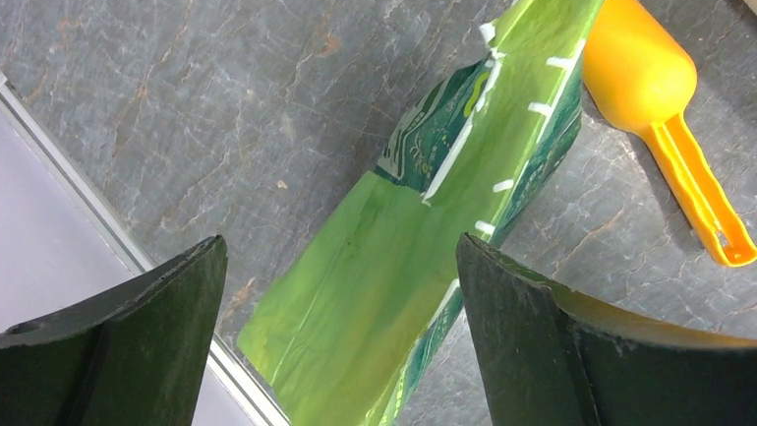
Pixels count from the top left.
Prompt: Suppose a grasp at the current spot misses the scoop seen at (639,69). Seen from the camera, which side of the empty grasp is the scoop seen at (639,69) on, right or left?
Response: right

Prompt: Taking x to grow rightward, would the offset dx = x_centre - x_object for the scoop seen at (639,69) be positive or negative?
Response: negative

